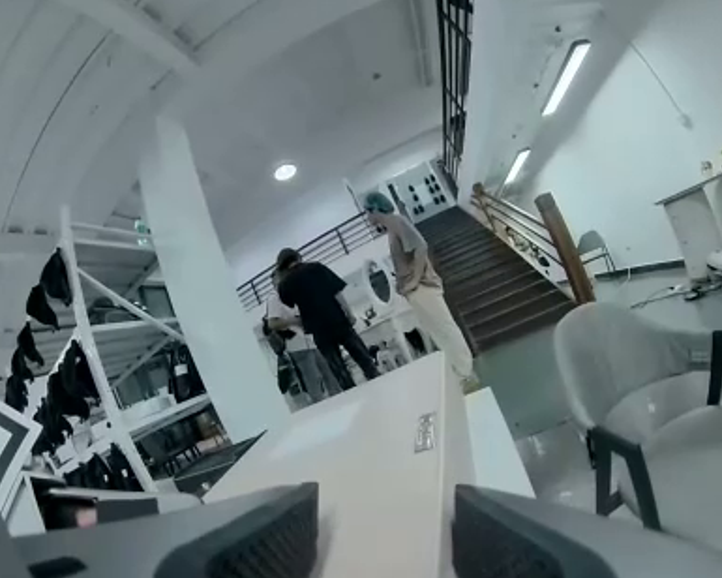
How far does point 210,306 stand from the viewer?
1316mm

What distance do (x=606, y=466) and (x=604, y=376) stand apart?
11.05 inches

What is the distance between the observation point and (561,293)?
2900mm

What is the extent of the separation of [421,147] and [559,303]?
230.80 inches

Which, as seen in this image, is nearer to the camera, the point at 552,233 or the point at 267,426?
the point at 267,426

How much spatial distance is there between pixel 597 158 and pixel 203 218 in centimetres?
419.9

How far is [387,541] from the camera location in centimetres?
7.7

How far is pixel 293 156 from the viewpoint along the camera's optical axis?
22.093 feet

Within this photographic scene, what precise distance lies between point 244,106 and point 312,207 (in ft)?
9.87

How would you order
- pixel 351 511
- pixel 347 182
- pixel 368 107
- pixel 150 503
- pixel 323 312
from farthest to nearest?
pixel 347 182
pixel 368 107
pixel 323 312
pixel 150 503
pixel 351 511

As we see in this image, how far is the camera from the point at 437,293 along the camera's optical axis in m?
2.05

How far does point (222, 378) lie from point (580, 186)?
4782mm

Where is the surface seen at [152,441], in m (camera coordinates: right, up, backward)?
(-2.271, -1.503, -2.386)

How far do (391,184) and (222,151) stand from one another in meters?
4.02

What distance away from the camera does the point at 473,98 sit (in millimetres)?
3080

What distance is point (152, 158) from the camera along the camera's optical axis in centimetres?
142.9

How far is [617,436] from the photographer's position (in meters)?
0.32

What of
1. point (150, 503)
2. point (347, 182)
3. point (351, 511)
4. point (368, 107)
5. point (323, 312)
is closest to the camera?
point (351, 511)

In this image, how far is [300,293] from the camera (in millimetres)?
2402

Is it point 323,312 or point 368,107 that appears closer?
point 323,312

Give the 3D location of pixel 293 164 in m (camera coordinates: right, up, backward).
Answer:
(-1.659, 3.092, -6.916)

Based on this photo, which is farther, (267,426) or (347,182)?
(347,182)

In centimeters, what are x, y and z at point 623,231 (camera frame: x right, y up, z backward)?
(334.3, 91.6, -287.2)
